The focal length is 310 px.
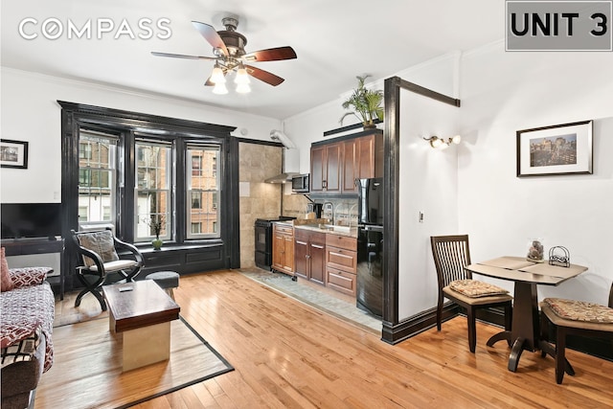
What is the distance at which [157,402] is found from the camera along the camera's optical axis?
6.81 ft

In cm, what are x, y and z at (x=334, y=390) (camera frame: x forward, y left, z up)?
(222, -20, -132)

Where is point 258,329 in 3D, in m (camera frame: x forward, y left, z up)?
(3.22, 0.50, -1.29)

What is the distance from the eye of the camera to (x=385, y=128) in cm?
302

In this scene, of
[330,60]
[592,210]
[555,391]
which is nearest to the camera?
[555,391]

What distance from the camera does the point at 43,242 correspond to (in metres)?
3.87

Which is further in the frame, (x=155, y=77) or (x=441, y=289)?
(x=155, y=77)

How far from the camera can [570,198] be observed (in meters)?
2.88

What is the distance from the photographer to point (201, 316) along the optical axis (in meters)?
3.57

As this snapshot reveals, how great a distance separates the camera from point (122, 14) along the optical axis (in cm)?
290

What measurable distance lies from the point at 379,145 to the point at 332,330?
2505mm

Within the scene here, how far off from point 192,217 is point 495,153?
4991 mm

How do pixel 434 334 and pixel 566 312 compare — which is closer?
pixel 566 312

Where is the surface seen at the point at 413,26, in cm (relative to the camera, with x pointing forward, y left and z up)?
(308, -105, 176)

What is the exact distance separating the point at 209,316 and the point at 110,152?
11.3 ft

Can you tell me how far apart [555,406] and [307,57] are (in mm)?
3905

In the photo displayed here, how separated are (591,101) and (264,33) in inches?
122

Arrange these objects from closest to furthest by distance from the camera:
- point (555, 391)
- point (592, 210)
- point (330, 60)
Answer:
point (555, 391)
point (592, 210)
point (330, 60)

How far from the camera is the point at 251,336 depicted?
3.06 m

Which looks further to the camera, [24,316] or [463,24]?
[463,24]

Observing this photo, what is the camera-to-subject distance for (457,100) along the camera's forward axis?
12.1ft

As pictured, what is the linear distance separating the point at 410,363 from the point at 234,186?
174 inches

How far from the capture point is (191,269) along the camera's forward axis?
5590 mm
